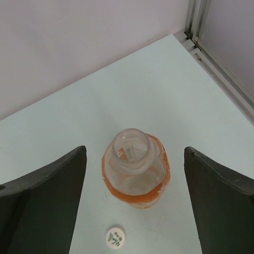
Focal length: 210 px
Looking at this photo, is the tall orange bottle at (135,176) or pixel (179,84) farther from where the picture was taken?
=> Pixel (179,84)
Looking at this photo, is pixel (124,233) or pixel (27,73) farther from where the picture was taken?
=> Pixel (27,73)
Looking at this photo, is pixel (99,195) or pixel (84,76) farther from where the picture was taken?
=> Pixel (84,76)
Looking at this photo, is pixel (103,36) or pixel (106,225) farther from where the picture was taken?
=> Pixel (103,36)
